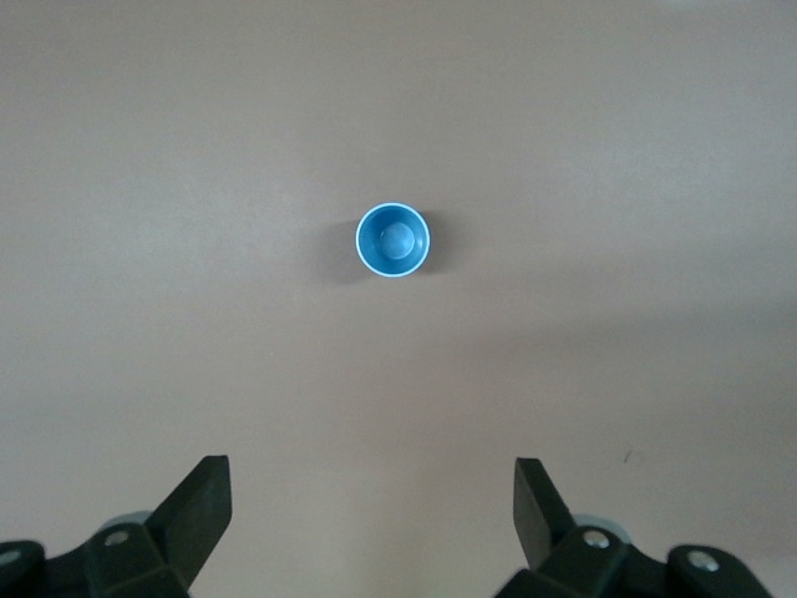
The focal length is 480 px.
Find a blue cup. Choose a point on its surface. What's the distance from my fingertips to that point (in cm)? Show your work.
Where the fingertips would meet: pixel (372, 486), depth ≈ 16.4 cm
Blue cup: pixel (391, 231), depth ≈ 60.1 cm
Ahead = object depth - fingertip depth = 60.1 - 16.4 = 43.7 cm
Right of the fingertips ≈ -0.3 cm
Down from the fingertips ≈ -15.3 cm
Straight-line distance = √(ahead² + right² + down²) = √(43.7² + (-0.3)² + (-15.3)²) = 46.3 cm
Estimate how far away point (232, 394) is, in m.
0.638
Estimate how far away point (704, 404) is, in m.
0.644
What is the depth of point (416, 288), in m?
0.622
